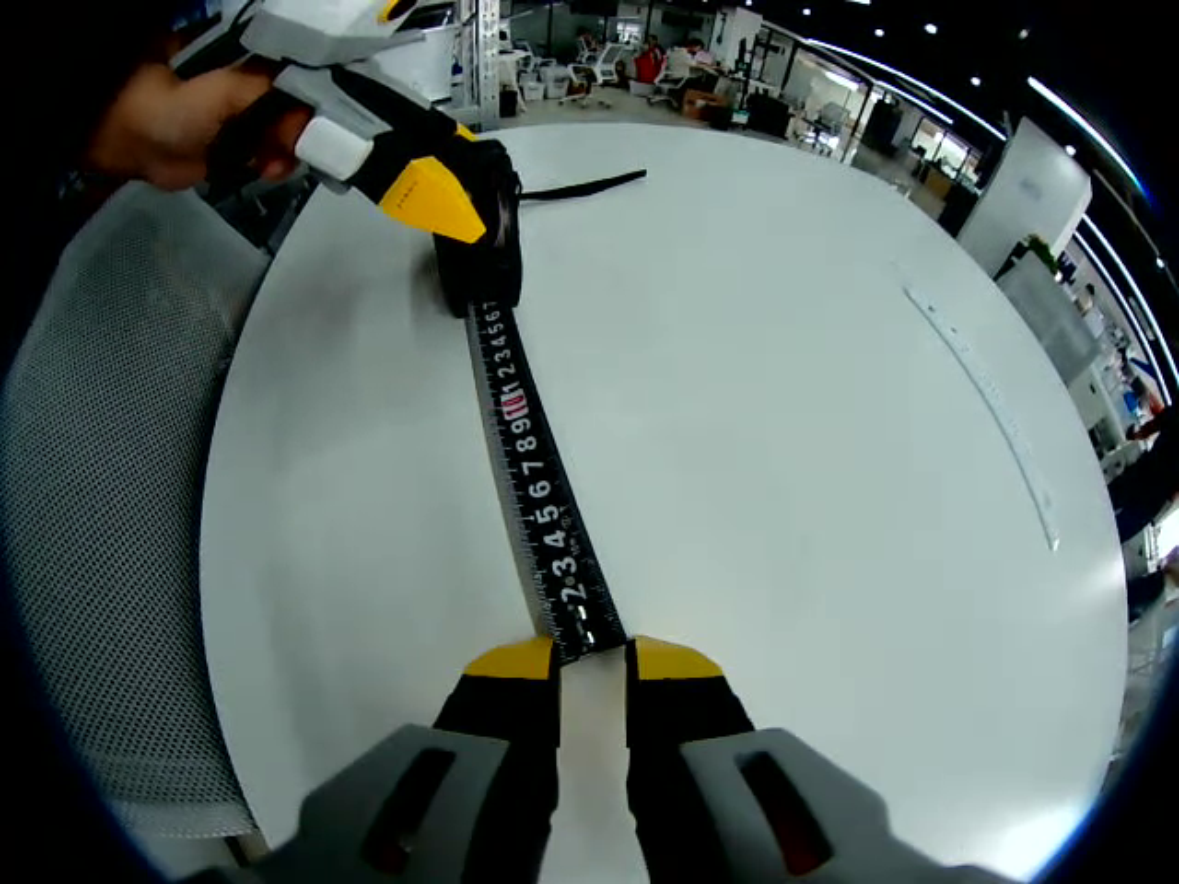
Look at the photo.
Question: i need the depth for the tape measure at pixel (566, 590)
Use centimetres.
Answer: 12.4

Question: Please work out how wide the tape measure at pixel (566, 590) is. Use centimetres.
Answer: 2.7

